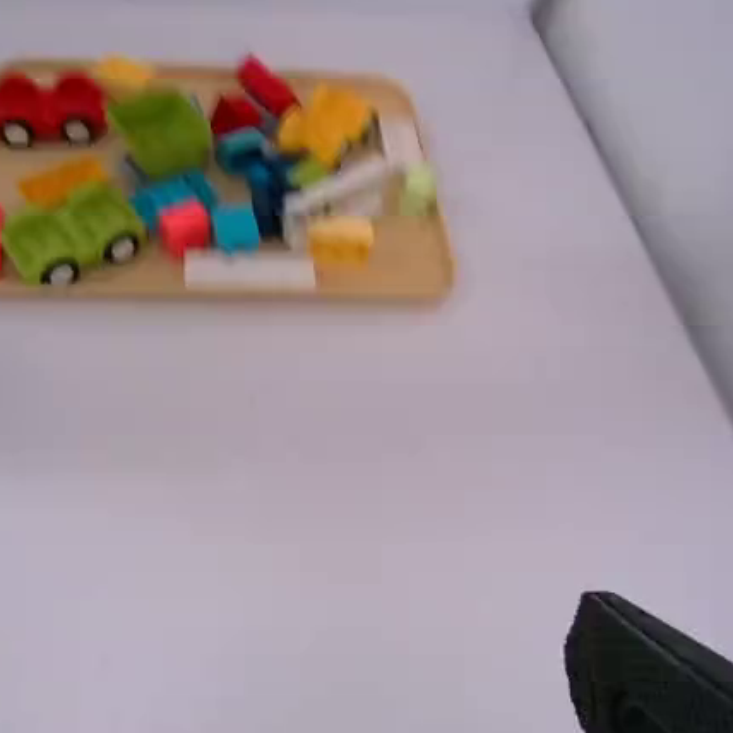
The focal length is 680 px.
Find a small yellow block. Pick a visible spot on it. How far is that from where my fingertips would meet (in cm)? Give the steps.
Where the fingertips would meet: at (279, 634), depth ~ 9.5 cm
Small yellow block: at (341, 237), depth ~ 49.2 cm
Ahead = object depth - fingertip depth = 49.2 - 9.5 = 39.7 cm
Right of the fingertips ~ 4.8 cm
Down from the fingertips ~ -14.5 cm
Straight-line distance = sqrt(ahead**2 + right**2 + down**2) = sqrt(39.7**2 + 4.8**2 + (-14.5)**2) = 42.5 cm
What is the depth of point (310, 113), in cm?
57.3
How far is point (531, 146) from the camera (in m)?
0.628
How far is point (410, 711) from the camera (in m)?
0.360
